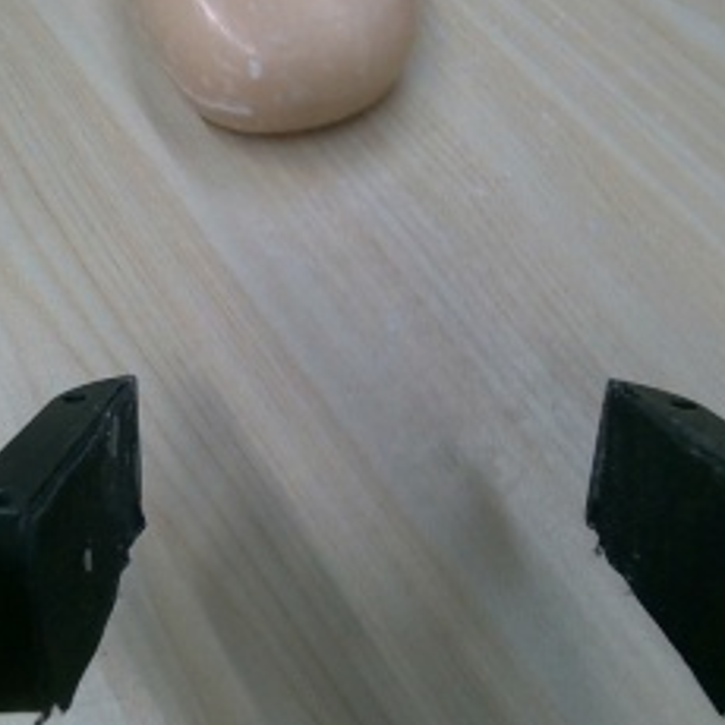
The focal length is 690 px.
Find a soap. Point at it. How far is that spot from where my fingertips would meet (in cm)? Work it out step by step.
Where the fingertips would meet: at (352, 408), depth ≈ 11.2 cm
Soap: at (275, 42), depth ≈ 13.0 cm
Forward = object depth − fingertip depth = 13.0 − 11.2 = 1.8 cm
Right of the fingertips ≈ -1.3 cm
Down from the fingertips ≈ -6.9 cm
Straight-line distance = √(forward² + right² + down²) = √(1.8² + (-1.3)² + (-6.9)²) = 7.2 cm
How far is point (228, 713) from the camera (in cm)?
11.5
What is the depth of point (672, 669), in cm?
11.7
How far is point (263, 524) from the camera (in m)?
0.123
